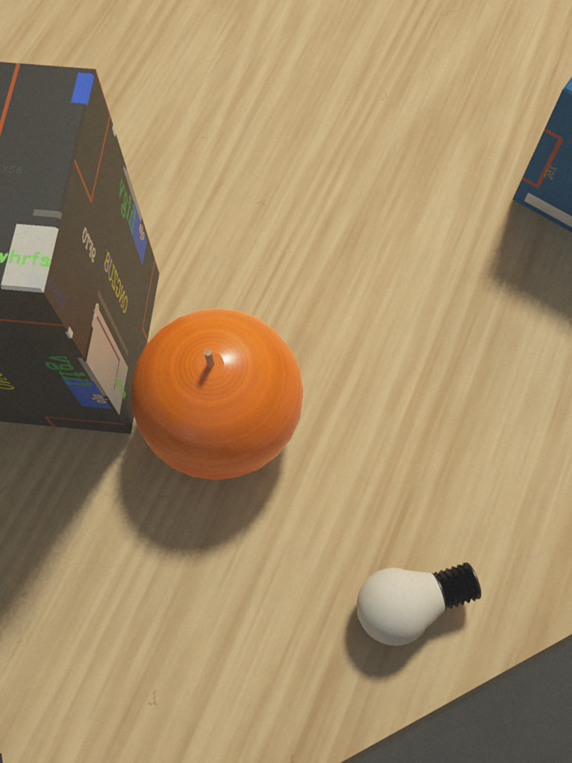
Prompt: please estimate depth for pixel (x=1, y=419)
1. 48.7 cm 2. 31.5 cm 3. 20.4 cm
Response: 2

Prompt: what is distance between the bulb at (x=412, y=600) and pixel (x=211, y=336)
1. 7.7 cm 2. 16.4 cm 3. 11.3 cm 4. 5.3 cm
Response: 3

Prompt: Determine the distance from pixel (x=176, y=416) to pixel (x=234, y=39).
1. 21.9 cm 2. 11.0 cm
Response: 1

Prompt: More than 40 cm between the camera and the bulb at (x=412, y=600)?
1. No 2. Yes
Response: 1

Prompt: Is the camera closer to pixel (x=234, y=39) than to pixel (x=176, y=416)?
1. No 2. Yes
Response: 1

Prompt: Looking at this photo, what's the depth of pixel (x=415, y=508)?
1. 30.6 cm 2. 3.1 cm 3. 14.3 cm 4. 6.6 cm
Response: 1

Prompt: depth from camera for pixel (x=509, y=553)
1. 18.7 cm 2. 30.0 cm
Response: 2

